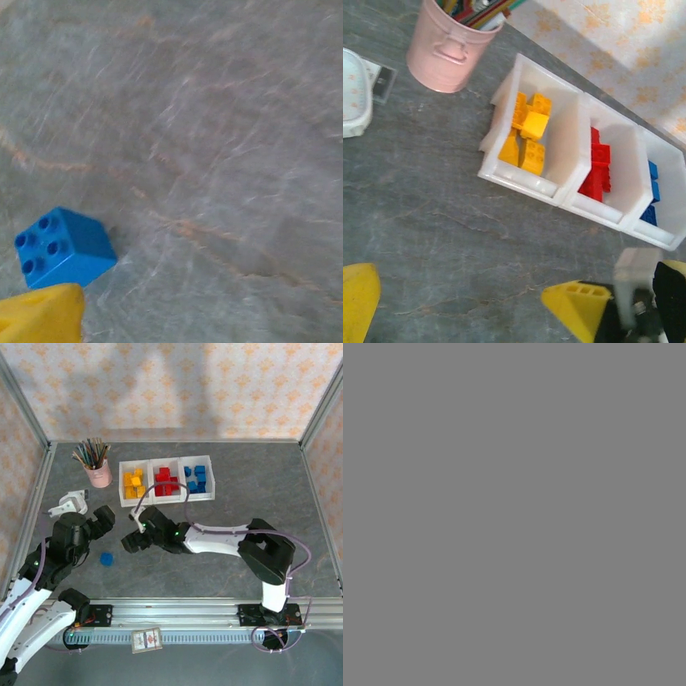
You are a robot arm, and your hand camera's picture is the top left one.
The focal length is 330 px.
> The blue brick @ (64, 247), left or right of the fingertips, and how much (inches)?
left by 3.1 in
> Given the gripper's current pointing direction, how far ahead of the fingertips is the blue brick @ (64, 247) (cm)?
6.4 cm
